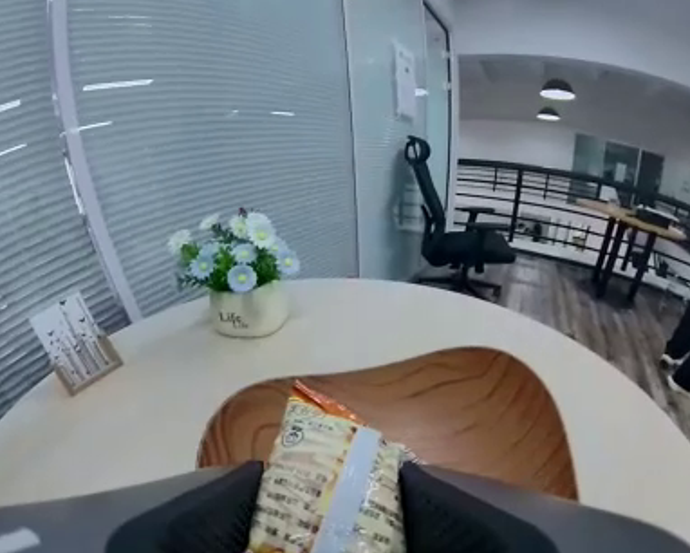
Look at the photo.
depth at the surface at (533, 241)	2.94 m
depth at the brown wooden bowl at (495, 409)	0.18 m
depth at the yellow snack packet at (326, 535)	0.06 m
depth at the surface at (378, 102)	1.41 m
